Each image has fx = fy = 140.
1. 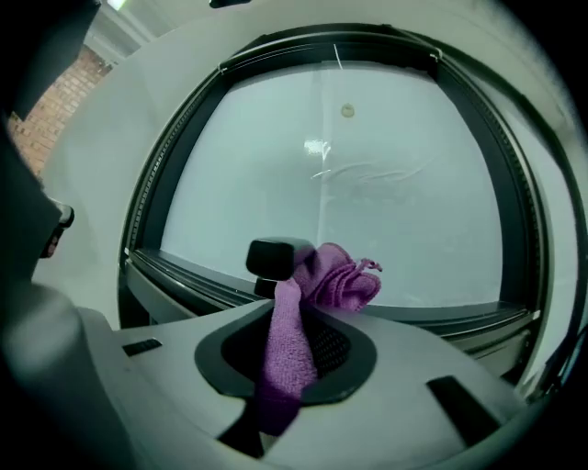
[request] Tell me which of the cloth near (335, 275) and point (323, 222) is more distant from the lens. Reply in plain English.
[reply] Between the cloth near (335, 275) and point (323, 222), the more distant from the lens is point (323, 222).
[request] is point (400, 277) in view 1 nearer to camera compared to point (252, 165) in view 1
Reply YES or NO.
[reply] YES.
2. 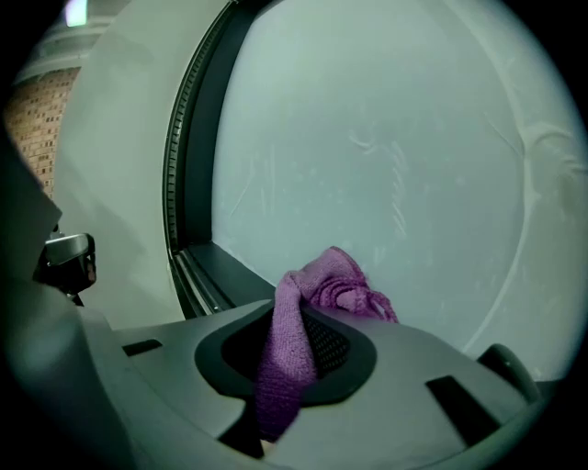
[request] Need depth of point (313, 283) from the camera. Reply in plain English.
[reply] Relative to the camera, point (313, 283) sits at a depth of 105 millimetres.
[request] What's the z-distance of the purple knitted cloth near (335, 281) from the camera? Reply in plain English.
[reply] Relative to the camera, the purple knitted cloth near (335, 281) sits at a depth of 105 millimetres.
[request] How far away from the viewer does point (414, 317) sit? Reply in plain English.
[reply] Point (414, 317) has a depth from the camera of 74 millimetres.
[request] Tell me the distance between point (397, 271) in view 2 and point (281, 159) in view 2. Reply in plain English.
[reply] Taking depth into account, point (397, 271) in view 2 and point (281, 159) in view 2 are 142 millimetres apart.
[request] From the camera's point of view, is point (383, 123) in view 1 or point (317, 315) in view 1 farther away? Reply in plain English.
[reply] Looking at point (317, 315) in view 1 and point (383, 123) in view 1, the one further back is point (383, 123) in view 1.
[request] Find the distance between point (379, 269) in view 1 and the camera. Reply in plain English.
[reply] The camera is separated from point (379, 269) in view 1 by 169 millimetres.
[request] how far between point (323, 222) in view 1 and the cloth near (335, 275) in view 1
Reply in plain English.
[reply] The Euclidean distance from point (323, 222) in view 1 to the cloth near (335, 275) in view 1 measures 108 millimetres.
